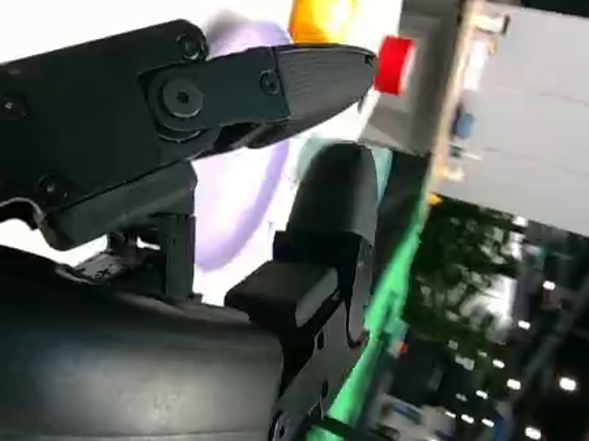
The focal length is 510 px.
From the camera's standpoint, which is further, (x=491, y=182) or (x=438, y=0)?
(x=491, y=182)

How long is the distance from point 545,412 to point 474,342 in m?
1.097

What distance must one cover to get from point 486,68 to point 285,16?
6.442 ft

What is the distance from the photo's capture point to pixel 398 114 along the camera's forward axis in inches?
92.23

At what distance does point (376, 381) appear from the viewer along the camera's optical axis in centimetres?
150.5

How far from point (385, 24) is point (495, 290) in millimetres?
4142

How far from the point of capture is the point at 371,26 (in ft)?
2.485

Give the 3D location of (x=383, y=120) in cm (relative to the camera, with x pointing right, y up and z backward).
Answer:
(41.2, 46.4, -239.0)

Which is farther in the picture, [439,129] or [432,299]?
[432,299]

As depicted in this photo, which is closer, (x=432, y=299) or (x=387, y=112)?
(x=387, y=112)

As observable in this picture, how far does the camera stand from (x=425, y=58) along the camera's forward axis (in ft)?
7.130

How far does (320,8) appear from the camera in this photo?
18.03 inches

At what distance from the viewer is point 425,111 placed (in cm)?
228.8

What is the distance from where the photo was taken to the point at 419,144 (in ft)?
7.800

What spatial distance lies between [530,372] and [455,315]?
42.99 inches

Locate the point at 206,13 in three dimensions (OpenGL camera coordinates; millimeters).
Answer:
(-58, 136, -337)

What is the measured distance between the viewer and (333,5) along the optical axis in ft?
1.517
